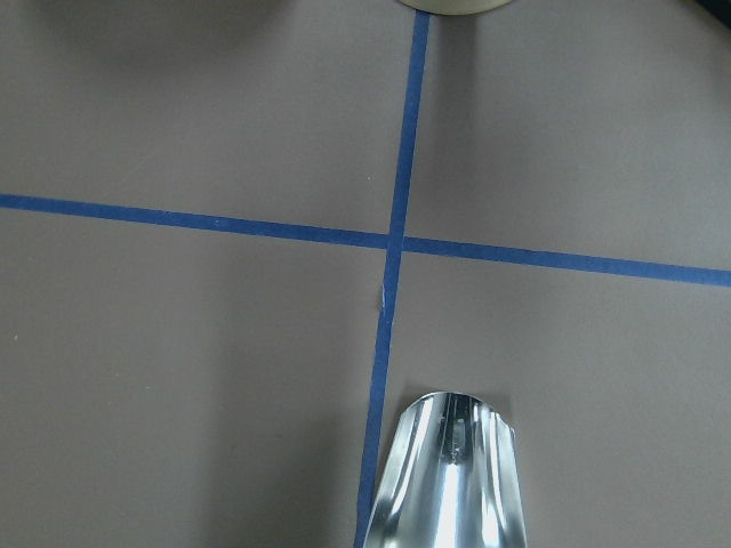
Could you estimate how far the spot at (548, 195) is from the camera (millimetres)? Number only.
350
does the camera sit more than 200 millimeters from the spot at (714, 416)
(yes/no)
Yes.
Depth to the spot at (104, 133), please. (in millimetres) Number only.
374
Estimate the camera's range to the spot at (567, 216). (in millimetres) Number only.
349
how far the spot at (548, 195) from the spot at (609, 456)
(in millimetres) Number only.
174
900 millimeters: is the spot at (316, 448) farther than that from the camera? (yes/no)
No.
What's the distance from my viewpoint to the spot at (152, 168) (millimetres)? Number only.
370
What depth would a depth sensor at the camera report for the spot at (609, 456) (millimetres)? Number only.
342
